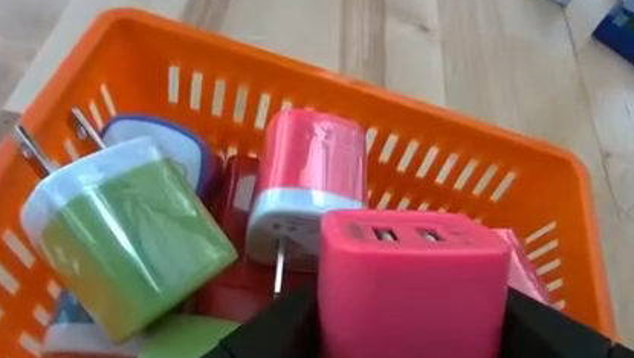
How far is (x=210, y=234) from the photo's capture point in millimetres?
115

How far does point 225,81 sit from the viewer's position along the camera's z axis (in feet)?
0.520

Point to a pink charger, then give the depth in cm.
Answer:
(410, 322), 7.8 cm

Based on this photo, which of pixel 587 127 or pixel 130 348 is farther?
pixel 587 127

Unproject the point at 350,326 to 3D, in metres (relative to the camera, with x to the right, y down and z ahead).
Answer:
(0.006, 0.024, 0.079)

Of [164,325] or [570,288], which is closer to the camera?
[164,325]

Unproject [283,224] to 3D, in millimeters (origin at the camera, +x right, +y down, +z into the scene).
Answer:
(-8, 11, 121)

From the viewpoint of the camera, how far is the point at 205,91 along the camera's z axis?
0.161m

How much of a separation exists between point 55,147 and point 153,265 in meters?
0.042

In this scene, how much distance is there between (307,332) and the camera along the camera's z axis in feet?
0.280

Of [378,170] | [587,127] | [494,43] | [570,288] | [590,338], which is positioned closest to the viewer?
[590,338]

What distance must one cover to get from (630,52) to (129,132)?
316 millimetres

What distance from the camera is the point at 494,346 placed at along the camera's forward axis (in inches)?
3.24

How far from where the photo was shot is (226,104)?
16.3 centimetres

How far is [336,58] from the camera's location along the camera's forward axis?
0.245 meters

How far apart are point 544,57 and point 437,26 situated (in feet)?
0.228

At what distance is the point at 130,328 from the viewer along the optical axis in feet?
0.347

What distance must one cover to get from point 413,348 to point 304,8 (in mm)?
218

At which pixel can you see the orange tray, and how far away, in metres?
(536, 193), 0.159 metres
